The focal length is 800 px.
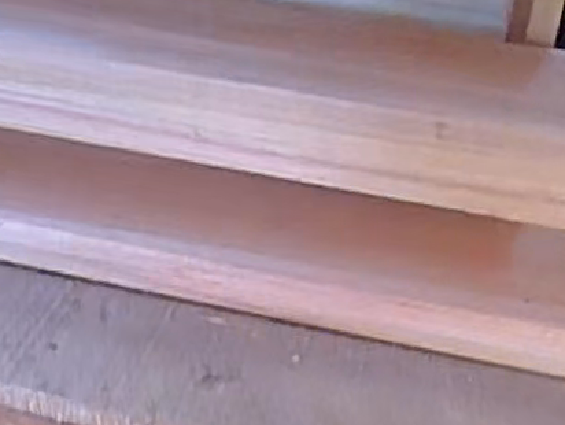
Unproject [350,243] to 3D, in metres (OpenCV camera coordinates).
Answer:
(0.038, 0.017, 0.450)

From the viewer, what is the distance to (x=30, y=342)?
1.466 ft

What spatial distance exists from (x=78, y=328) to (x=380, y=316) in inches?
6.61

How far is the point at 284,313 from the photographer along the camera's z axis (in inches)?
17.88

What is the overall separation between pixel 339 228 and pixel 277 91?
101mm

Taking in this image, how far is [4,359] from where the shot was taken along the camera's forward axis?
0.436 meters

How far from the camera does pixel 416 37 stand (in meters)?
0.441

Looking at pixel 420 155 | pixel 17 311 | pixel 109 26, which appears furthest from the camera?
pixel 17 311

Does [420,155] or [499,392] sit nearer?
[420,155]

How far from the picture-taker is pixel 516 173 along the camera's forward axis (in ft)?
1.191

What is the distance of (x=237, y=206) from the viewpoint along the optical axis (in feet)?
1.522

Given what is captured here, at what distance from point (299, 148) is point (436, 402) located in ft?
0.496

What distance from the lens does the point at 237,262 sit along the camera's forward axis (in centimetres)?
46.1

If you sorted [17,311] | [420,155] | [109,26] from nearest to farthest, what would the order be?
[420,155], [109,26], [17,311]

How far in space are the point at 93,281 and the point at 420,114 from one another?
0.746 ft

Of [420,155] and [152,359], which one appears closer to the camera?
[420,155]

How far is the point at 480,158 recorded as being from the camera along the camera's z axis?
366mm

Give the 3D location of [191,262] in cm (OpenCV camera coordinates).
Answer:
(-5.2, 2.8, 46.8)

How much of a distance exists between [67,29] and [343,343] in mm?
224

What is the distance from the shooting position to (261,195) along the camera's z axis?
46.2 cm

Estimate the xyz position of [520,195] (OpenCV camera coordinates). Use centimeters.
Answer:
(11.2, -0.8, 36.9)

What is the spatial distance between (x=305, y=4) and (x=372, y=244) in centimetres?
15.1

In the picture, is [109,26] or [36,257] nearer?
[109,26]
